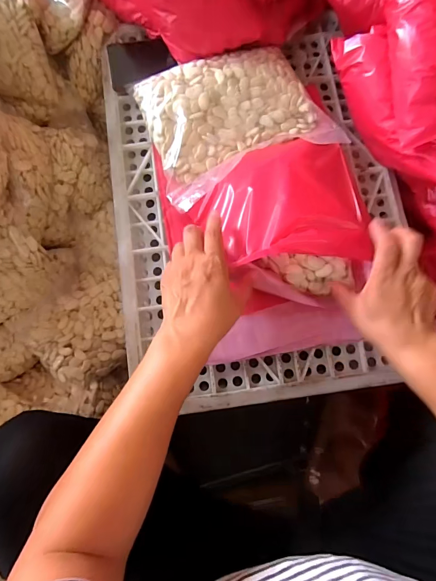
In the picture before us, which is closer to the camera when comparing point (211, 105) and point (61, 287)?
point (211, 105)

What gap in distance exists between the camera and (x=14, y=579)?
0.269 meters

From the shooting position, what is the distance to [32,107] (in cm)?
58.1

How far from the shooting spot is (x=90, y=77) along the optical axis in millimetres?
568

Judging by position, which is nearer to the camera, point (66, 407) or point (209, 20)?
point (209, 20)

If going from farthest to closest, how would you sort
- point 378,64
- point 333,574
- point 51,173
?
point 51,173, point 378,64, point 333,574

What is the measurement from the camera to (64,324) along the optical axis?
56.3 centimetres

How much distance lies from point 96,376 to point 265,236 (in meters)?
0.366

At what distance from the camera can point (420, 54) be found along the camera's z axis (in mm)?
391

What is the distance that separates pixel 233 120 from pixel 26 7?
1.088 feet

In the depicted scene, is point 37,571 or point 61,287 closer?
point 37,571

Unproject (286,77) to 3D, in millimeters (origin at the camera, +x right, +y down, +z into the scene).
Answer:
(95, -296, 493)

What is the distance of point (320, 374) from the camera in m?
0.467

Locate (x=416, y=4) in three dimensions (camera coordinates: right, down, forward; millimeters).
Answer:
(218, -314, 390)

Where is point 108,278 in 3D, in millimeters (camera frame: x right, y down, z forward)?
(-185, -20, 599)

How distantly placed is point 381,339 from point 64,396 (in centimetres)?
47.6

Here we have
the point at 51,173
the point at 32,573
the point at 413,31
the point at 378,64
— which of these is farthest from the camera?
the point at 51,173

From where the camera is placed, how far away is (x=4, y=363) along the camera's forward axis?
562 millimetres

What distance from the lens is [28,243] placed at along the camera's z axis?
0.522m

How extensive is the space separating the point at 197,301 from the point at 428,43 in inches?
14.81

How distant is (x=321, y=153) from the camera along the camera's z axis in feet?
1.527

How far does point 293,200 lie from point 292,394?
0.786ft

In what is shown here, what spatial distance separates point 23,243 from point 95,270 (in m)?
0.124
